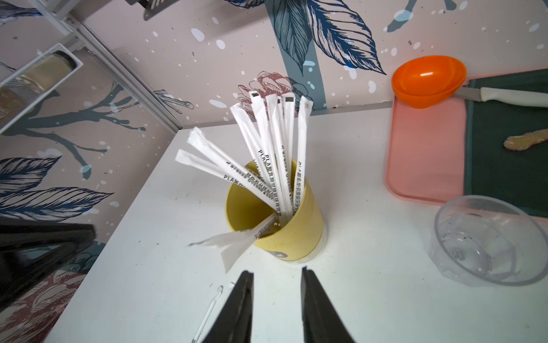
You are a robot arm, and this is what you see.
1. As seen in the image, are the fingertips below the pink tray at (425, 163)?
Yes.
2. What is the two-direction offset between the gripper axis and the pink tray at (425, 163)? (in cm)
Right by 26.2cm and down by 5.4cm.
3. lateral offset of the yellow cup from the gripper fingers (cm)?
Right by 2.3cm.
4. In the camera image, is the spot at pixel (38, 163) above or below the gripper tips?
Above.
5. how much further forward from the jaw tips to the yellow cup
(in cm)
Approximately 11.6cm.
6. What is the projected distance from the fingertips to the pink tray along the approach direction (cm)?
Approximately 24.6cm.
